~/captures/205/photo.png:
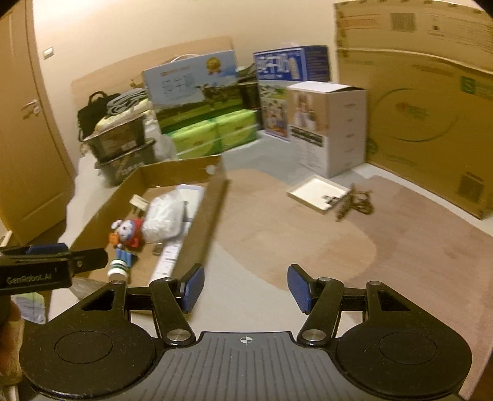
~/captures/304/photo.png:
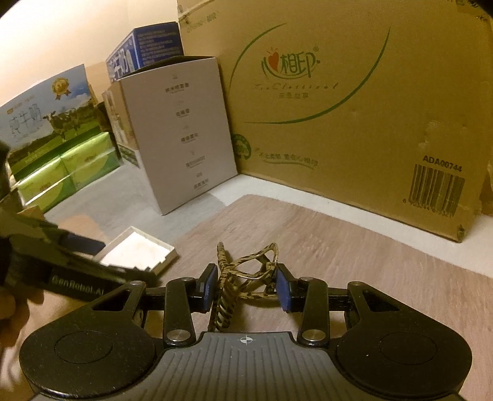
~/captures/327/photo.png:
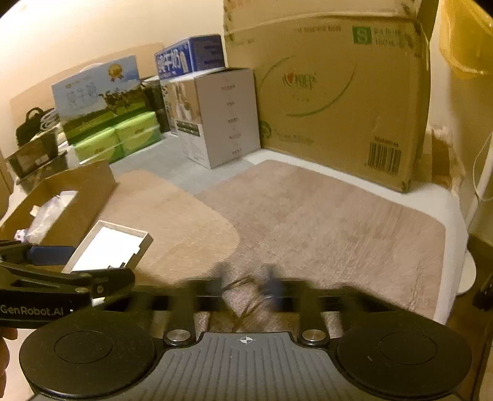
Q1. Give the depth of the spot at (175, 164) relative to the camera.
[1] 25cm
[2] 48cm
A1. [2] 48cm

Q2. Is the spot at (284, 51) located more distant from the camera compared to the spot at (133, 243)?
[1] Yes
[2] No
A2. [1] Yes

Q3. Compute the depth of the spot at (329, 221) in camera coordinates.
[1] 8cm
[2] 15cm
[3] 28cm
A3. [3] 28cm

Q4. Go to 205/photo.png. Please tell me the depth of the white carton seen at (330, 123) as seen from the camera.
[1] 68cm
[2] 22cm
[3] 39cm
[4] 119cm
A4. [3] 39cm

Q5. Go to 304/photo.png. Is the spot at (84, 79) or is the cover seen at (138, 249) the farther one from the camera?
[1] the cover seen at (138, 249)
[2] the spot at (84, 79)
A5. [2] the spot at (84, 79)

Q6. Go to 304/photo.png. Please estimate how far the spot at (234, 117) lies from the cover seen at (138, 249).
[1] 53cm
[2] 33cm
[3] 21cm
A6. [3] 21cm

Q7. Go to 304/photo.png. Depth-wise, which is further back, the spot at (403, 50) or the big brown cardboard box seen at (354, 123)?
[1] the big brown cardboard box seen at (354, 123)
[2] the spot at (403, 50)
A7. [1] the big brown cardboard box seen at (354, 123)

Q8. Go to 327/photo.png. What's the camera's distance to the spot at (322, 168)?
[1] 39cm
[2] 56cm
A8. [1] 39cm

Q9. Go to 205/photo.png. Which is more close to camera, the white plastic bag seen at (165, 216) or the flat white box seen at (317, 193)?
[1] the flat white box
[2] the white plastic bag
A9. [2] the white plastic bag

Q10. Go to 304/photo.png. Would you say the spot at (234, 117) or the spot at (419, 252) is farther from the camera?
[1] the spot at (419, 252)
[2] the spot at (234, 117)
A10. [2] the spot at (234, 117)

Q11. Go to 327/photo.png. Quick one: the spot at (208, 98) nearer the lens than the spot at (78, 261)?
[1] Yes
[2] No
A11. [2] No

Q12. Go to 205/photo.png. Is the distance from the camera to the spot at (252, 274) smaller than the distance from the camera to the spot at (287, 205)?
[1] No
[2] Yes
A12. [2] Yes

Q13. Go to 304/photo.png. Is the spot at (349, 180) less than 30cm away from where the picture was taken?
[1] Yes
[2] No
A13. [1] Yes

